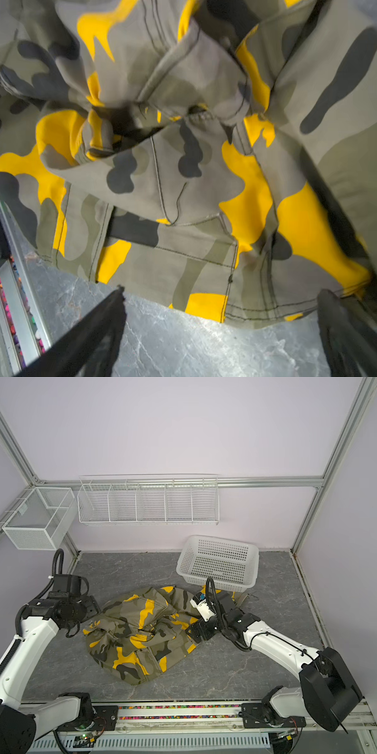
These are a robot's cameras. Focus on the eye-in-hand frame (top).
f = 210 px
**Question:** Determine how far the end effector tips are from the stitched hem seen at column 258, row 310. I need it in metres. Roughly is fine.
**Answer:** 0.09 m

